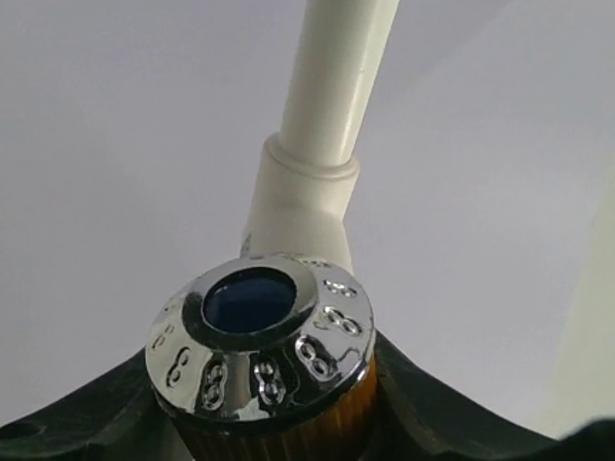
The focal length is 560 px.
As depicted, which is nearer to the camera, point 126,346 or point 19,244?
point 19,244

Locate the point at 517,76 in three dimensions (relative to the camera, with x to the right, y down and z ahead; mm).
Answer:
(265, -194, 724)

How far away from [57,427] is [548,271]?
83.5cm

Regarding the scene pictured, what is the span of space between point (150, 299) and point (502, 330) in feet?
1.655

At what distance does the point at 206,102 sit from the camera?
2.154 ft

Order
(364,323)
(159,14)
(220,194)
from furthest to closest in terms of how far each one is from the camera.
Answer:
(220,194) → (159,14) → (364,323)

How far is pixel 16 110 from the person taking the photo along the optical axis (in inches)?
24.24

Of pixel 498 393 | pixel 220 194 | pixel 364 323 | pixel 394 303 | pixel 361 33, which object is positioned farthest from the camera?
pixel 498 393

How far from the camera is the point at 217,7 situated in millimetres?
634

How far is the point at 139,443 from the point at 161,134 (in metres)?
0.617

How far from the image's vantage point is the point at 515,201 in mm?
770

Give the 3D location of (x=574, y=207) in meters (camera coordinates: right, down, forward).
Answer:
(0.371, -0.031, 0.793)

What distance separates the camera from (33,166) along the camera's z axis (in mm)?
634

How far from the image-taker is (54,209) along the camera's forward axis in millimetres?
651

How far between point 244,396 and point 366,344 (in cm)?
2.4

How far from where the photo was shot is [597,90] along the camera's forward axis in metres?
0.752

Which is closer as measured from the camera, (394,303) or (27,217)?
(27,217)

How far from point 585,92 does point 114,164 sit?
60.7 centimetres

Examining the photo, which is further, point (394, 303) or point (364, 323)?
point (394, 303)

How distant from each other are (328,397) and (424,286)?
705mm

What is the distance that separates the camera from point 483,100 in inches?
28.45

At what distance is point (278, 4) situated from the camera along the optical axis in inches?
25.45

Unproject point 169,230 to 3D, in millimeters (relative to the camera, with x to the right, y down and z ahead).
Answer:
(-172, 0, 686)
